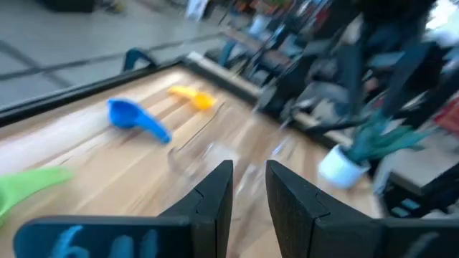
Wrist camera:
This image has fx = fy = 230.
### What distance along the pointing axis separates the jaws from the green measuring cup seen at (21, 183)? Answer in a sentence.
Only counting the approach direction, the green measuring cup seen at (21, 183) is forward of the fingertip plane by 13.3 centimeters.

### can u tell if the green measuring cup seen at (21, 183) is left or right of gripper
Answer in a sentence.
In this image, the green measuring cup seen at (21, 183) sits on the gripper's left.

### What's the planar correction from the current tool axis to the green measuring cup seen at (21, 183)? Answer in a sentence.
The alignment correction needed for the green measuring cup seen at (21, 183) in the gripper's frame is 25.4 centimeters to the left and 9.4 centimeters down.

